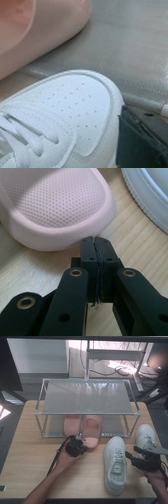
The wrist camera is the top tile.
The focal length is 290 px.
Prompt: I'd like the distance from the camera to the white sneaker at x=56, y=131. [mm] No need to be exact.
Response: 169mm

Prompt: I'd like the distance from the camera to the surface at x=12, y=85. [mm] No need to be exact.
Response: 300mm

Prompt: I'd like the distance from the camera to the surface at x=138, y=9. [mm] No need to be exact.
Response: 420mm

